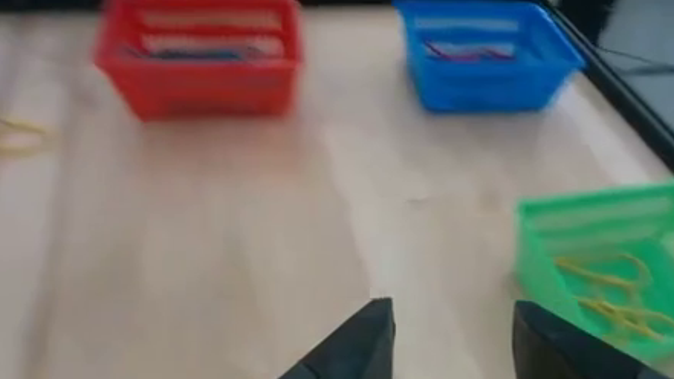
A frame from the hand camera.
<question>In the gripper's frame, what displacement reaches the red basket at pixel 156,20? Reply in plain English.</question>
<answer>Using the gripper's own axes, the move from the fingertips to the red basket at pixel 156,20 is 23.2 centimetres to the left, 8.0 centimetres up and 37.4 centimetres forward.</answer>
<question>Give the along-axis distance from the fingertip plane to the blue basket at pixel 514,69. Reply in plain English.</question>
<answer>The forward offset of the blue basket at pixel 514,69 from the gripper's fingertips along the approach axis is 35.5 centimetres.</answer>
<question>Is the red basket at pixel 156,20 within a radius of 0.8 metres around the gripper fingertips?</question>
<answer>yes</answer>
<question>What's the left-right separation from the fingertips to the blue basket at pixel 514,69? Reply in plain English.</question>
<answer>Lining my fingers up with the blue basket at pixel 514,69 takes a sideways move of 8.1 centimetres to the right.</answer>
